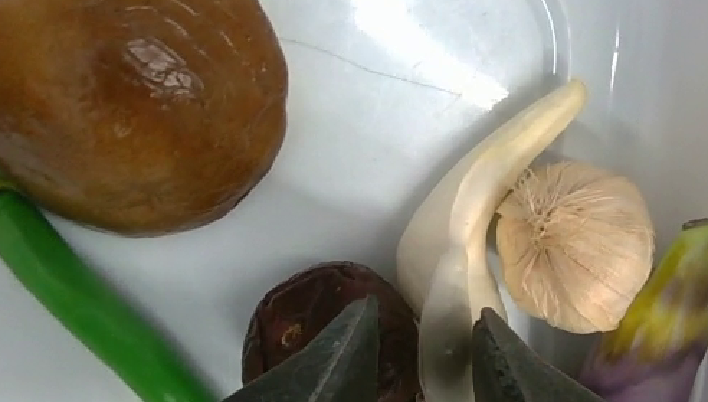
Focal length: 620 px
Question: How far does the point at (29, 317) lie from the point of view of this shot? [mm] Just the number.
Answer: 183

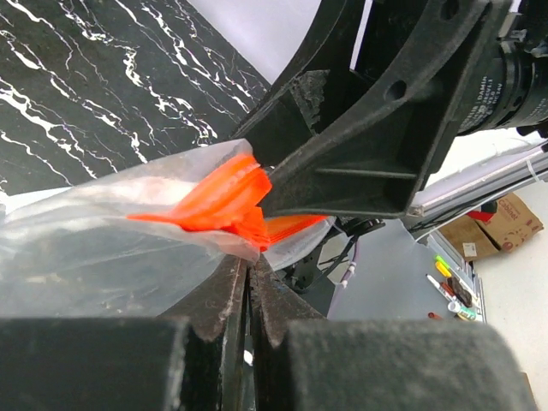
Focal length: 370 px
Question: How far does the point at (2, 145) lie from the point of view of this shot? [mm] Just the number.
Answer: 327

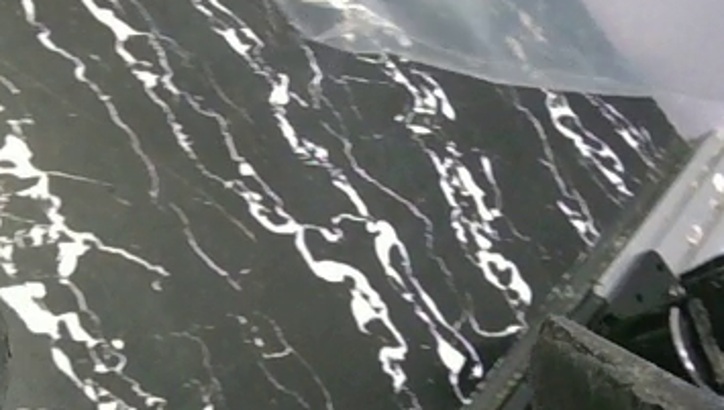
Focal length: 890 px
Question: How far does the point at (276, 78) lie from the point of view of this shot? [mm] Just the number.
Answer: 498

